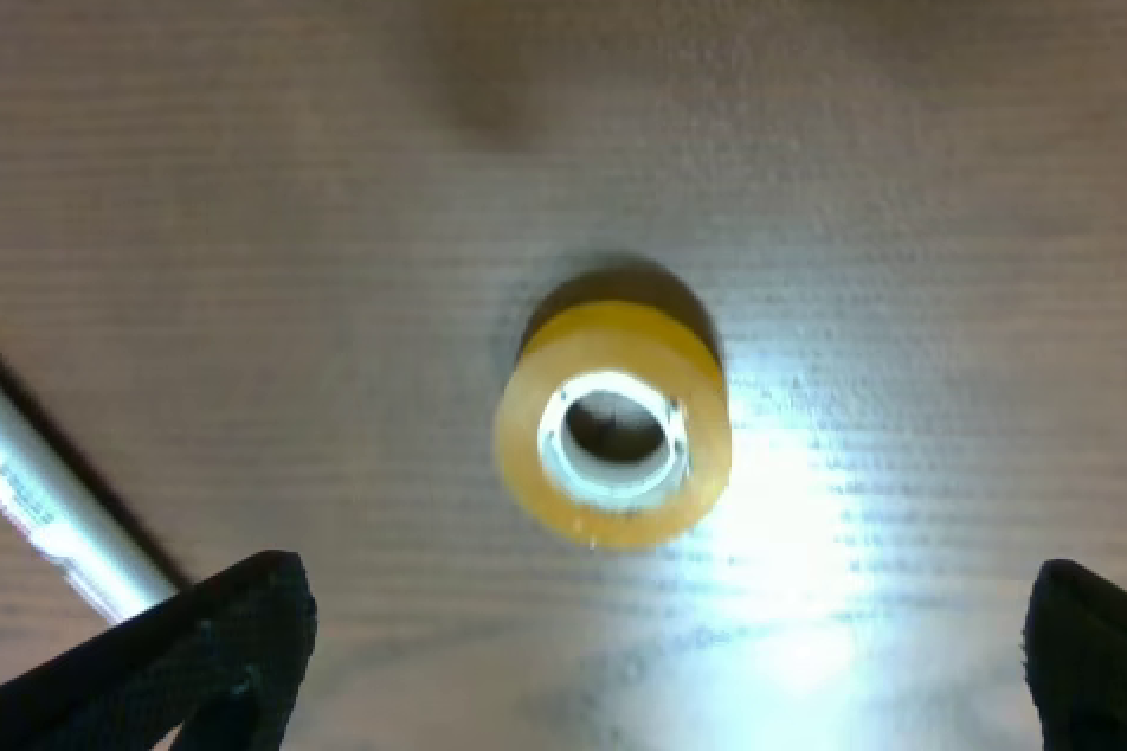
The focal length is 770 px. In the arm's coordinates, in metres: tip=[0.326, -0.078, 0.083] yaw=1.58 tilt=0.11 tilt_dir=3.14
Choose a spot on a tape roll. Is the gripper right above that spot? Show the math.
Tape roll: pixel (616, 349)
Spot straight below the gripper: (658, 365)
Gap right in the image ≈ -0.009 m
Gap up in the image ≈ 0.003 m
Image right, in the arm's axes = (cos(yaw), sin(yaw)) = (cos(1.58), sin(1.58)) = (-0.009, 1.000)
Image up, in the arm's axes = (-sin(yaw), cos(yaw)) = (-1.000, -0.009)
Move = gap right * image right + gap up * image up = -0.009 * (-0.009, 1.000) + 0.003 * (-1.000, -0.009) = (-0.003, -0.009) m
Goal = tip + move = (0.326, -0.078) + (-0.003, -0.009) = (0.323, -0.087) m
Length of the move = sqrt((-0.003)^2 + (-0.009)^2) = 0.009 m
Lined up (within 0.02 m)? 0.009 < 0.02, so yes
